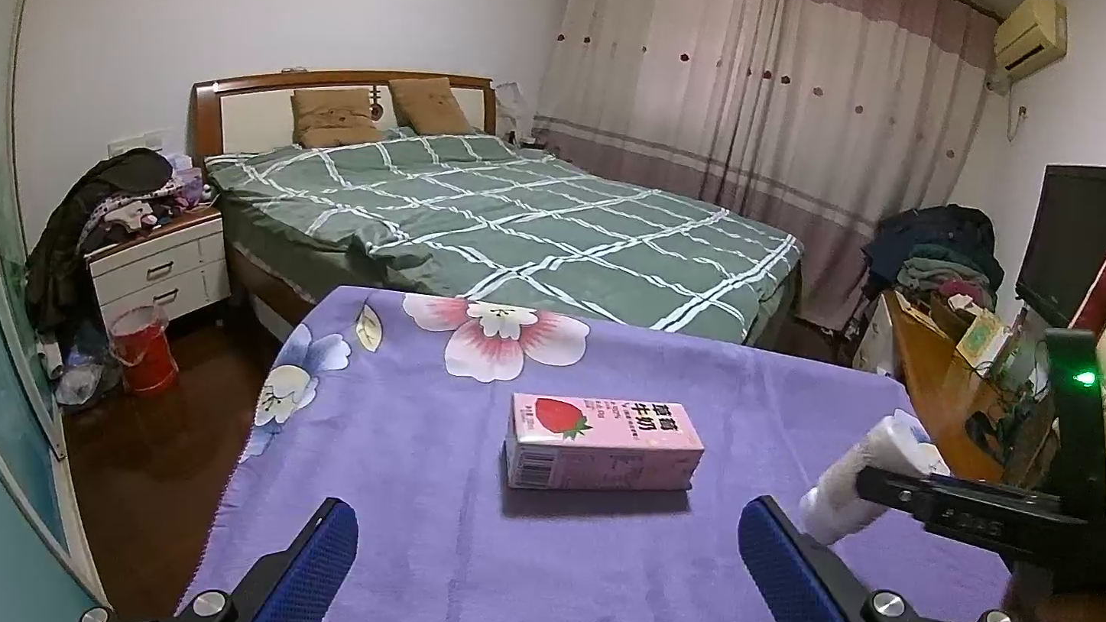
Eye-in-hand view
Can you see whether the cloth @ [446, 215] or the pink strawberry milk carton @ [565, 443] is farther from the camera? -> The cloth is further.
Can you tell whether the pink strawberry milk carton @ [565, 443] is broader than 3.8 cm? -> yes
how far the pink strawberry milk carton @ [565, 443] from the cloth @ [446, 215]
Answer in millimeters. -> Just about 1217 mm.
